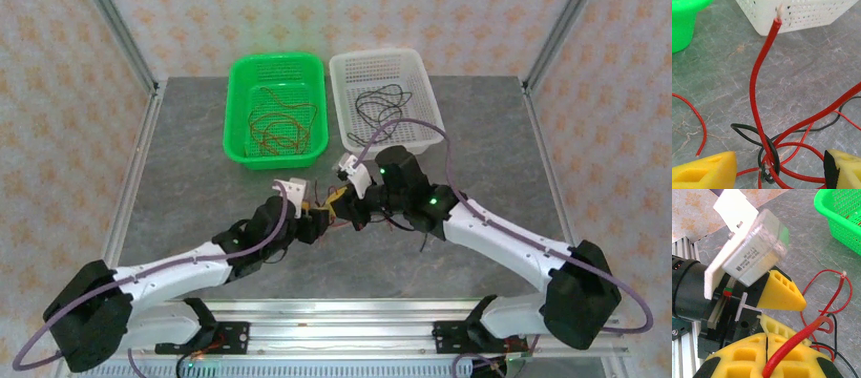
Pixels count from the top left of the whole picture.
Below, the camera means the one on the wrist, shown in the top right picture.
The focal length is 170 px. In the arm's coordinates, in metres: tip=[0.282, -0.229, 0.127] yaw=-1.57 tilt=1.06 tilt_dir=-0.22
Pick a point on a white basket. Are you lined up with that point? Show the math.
White basket: pixel (814, 12)
Where the gripper would land if lowered straight down: (743, 181)
Error right in the picture ≈ 0.082 m
Error up in the picture ≈ 0.251 m
Picture right, in the arm's axes = (cos(yaw), sin(yaw)) = (cos(-1.57), sin(-1.57)) = (0.001, -1.000)
Picture up, in the arm's axes = (-sin(yaw), cos(yaw)) = (1.000, 0.001)
Move = error right × picture right + error up × picture up = 0.082 × (0.001, -1.000) + 0.251 × (1.000, 0.001) = (0.251, -0.082) m
New position = tip + move = (0.282, -0.229) + (0.251, -0.082) = (0.533, -0.311) m
Distance to move = √(0.251² + (-0.082)²) = 0.264 m
Lined up (within 0.02 m)? 0.264 ≥ 0.02, so no
